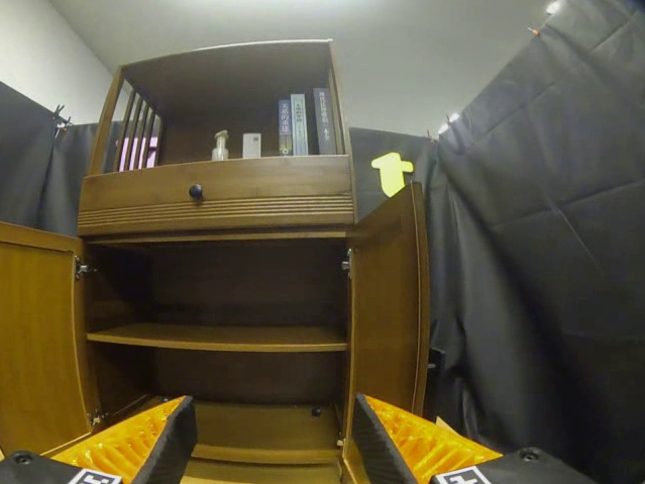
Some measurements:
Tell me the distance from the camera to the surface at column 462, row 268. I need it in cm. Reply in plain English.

Looks like 125.0 centimeters.

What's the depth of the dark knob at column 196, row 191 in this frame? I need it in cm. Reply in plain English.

55.2 centimeters or so.

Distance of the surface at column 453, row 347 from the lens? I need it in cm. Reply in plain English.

The depth is 121.3 centimeters.

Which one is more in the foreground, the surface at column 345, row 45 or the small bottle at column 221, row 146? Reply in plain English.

That's the small bottle at column 221, row 146.

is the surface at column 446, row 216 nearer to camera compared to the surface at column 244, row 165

No

